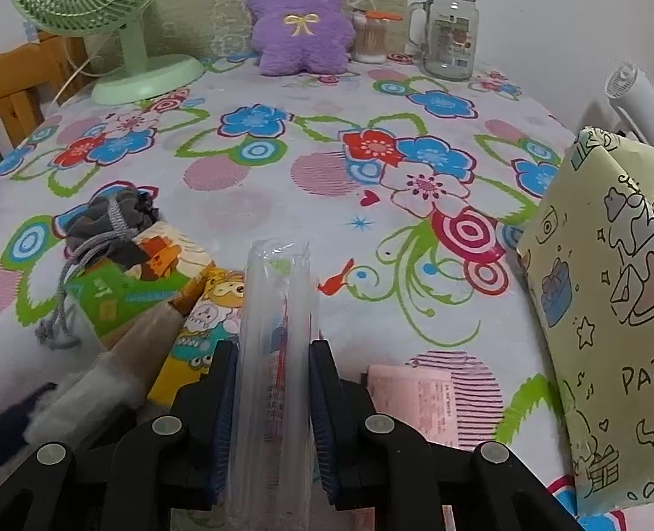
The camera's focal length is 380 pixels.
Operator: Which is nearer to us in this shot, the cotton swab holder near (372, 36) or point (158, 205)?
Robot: Point (158, 205)
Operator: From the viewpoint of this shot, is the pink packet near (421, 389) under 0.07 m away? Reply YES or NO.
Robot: NO
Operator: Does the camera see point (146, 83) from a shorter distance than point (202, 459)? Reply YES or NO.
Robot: NO
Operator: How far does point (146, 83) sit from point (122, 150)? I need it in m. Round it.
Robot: About 0.17 m
